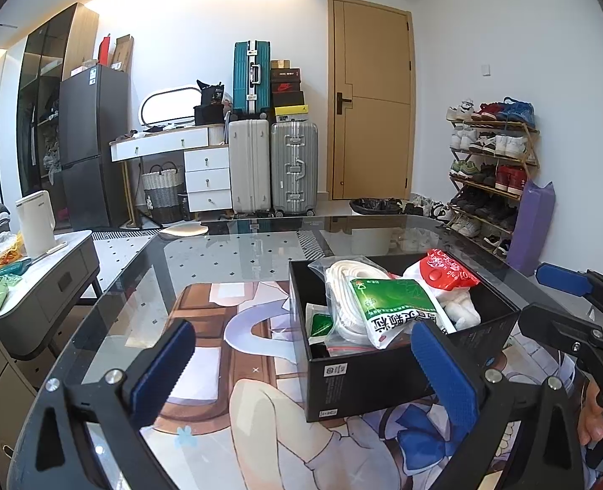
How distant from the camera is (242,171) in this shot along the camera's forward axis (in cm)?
178.2

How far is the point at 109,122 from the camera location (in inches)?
59.37

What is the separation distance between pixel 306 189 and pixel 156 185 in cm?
118.0

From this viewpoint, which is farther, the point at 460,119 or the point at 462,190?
the point at 462,190

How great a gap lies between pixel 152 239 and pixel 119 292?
0.208 metres

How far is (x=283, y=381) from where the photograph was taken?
19.0cm

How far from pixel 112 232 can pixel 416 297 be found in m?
2.259

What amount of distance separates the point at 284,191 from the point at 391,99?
1462mm

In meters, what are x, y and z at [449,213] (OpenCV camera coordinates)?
(1.145, -0.241, 1.754)

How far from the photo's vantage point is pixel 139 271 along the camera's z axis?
351 millimetres

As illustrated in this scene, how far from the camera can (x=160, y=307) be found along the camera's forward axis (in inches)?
10.73

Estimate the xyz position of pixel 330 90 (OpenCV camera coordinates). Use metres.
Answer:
(0.261, -1.393, 2.026)

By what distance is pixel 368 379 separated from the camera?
0.450 ft

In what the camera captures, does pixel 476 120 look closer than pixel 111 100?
Yes

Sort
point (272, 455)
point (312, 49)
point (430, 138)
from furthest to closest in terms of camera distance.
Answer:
point (430, 138) > point (312, 49) > point (272, 455)

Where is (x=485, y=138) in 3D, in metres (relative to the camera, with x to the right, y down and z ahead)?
(1.156, -0.674, 1.218)

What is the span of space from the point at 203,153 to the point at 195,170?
142mm

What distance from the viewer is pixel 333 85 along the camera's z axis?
2008 mm

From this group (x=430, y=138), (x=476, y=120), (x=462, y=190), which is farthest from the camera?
(x=430, y=138)

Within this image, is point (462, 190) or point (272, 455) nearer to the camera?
point (272, 455)

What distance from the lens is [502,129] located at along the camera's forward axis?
3.510 feet

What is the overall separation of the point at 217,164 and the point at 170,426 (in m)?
1.836

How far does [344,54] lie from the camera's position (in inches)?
73.89
